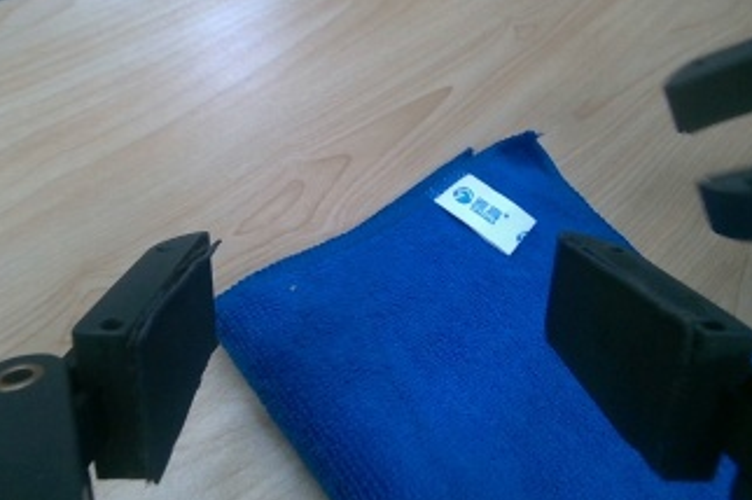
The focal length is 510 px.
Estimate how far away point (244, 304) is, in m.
0.168
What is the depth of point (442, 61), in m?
0.262
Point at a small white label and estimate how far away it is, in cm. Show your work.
Location: (472, 202)
Edge pixels: (453, 186), (523, 238)
Apparent span = √((523 − 453)² + (238 − 186)²) = 87 px
Physical span ≈ 3.3 cm
Depth = focal length × physical span ÷ apparent span = 510 × 3.3 ÷ 87 = 19.3 cm
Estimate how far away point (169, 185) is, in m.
0.202
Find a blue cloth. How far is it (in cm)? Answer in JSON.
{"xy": [437, 417], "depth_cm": 15.9}
